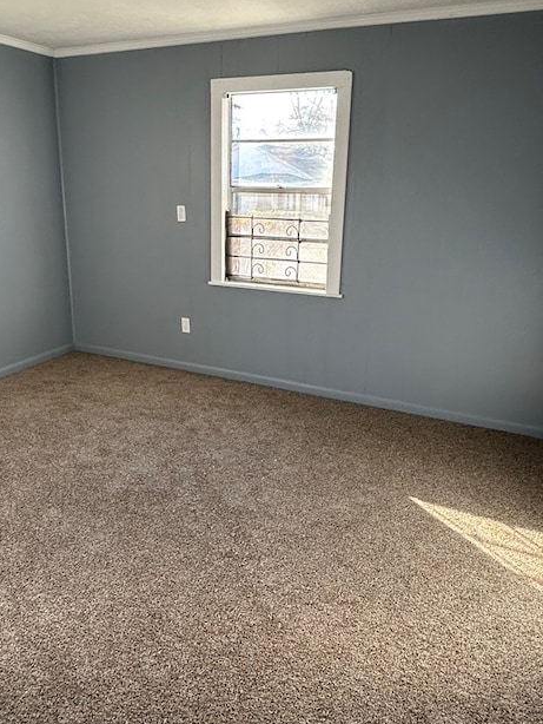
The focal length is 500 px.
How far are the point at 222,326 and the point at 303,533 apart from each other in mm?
1938

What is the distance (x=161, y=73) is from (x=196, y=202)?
3.13 ft

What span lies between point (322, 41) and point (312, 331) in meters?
1.89

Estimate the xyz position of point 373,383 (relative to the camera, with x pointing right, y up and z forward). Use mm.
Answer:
(708, -137, 3511)

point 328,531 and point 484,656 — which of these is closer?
point 484,656

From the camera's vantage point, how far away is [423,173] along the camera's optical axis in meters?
2.96

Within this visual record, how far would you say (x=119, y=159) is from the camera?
374 centimetres

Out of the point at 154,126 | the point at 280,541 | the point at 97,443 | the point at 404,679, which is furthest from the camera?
the point at 154,126

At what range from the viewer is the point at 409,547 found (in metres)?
2.24

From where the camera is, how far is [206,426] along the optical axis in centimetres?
324

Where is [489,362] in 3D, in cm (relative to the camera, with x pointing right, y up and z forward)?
(135, 1, 315)

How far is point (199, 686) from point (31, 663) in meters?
0.55

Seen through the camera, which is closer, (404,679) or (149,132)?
(404,679)

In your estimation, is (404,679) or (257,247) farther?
(257,247)

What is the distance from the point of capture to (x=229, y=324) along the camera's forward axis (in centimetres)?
383

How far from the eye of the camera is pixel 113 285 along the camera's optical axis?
413 cm

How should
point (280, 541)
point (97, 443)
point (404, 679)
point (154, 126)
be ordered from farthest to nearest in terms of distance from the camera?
1. point (154, 126)
2. point (97, 443)
3. point (280, 541)
4. point (404, 679)

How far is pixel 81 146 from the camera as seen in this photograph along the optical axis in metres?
3.84

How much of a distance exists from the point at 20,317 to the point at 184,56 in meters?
2.37

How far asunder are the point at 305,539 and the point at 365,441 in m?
0.96

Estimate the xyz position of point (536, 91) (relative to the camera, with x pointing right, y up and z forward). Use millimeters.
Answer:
(1441, 1472, 2600)

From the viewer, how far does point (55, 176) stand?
395cm

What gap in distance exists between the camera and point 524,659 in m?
1.76
